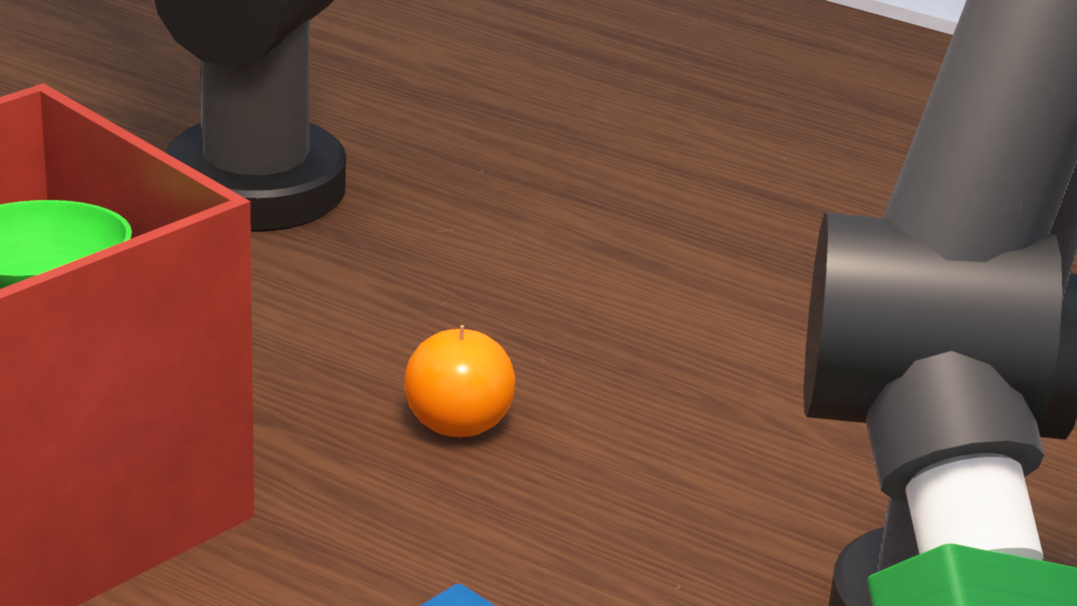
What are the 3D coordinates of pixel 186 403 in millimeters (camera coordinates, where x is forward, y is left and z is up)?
(1284, 203, -58)

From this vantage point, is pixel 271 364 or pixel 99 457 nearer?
pixel 99 457

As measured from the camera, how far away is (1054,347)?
0.93 metres

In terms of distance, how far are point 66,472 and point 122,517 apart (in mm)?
60

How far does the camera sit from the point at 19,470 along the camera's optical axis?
1.21m

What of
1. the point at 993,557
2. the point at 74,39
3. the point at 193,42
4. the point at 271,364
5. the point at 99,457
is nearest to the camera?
the point at 993,557

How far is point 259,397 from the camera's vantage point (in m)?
1.48

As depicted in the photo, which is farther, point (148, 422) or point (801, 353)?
point (801, 353)

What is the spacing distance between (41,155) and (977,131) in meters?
0.66

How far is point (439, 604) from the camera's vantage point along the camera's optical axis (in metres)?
1.30

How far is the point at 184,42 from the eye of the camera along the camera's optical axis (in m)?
1.62

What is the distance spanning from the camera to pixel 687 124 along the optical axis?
1876 mm

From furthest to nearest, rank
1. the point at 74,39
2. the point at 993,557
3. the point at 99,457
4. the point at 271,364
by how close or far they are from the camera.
the point at 74,39 → the point at 271,364 → the point at 99,457 → the point at 993,557

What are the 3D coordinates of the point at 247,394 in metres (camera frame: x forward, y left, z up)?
(1.319, 0.173, -0.054)

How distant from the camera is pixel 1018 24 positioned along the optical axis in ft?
3.09

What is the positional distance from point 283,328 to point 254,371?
5.9 cm

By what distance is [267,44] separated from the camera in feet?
5.23

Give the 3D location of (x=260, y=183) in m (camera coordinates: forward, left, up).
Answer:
(1.668, 0.209, 0.089)

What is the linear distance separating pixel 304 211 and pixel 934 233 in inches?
31.91

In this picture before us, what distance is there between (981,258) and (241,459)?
551 millimetres

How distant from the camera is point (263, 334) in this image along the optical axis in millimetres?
1551

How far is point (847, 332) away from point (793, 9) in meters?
1.21
